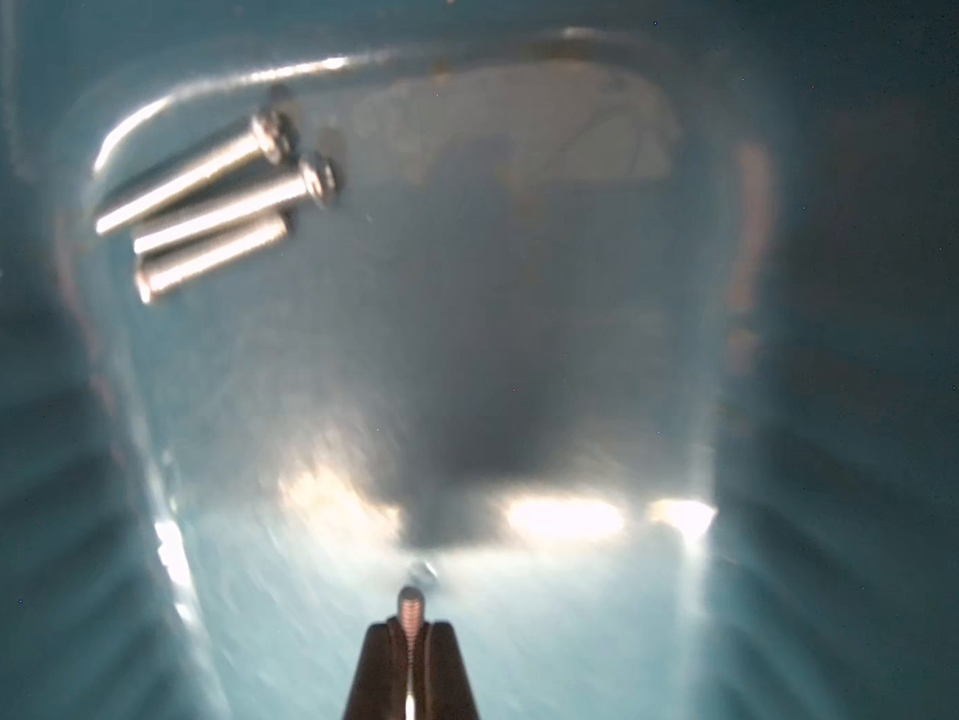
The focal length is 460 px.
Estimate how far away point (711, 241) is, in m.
0.088
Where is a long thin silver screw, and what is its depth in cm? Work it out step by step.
Location: (306, 184)
Edge pixels: (138, 255), (332, 172)
Apparent size = sqrt((332 - 138)**2 + (255 - 172)**2) = 211 px
True size ~ 4.6 cm
Distance = focal length * true size / apparent size = 460 * 4.6 / 211 = 10.0 cm
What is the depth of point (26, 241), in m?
0.092
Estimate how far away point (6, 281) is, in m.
0.091
